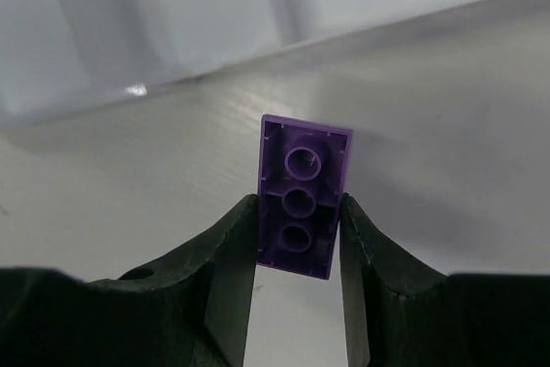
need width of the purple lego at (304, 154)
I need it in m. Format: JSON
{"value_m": 0.030}

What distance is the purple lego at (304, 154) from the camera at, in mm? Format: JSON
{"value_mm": 138}

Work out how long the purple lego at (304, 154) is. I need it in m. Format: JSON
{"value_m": 0.057}

